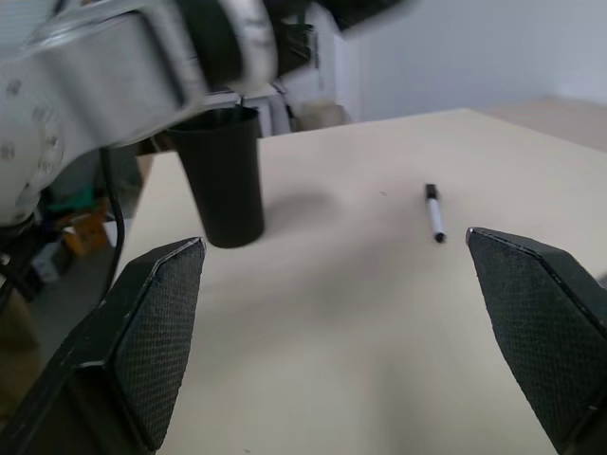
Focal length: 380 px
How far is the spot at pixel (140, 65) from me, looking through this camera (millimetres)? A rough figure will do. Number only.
146
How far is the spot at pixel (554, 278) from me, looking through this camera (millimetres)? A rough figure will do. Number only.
69
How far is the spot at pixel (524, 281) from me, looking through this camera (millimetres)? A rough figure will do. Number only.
76
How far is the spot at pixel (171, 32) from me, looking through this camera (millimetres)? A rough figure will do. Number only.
146
